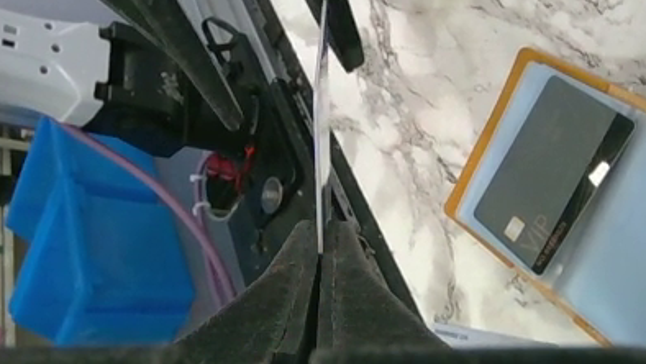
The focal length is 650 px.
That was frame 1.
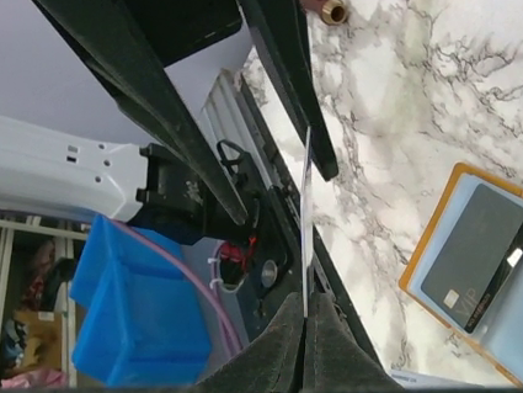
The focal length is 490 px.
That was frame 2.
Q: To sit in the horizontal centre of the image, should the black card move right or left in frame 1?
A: left
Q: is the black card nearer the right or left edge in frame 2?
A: right
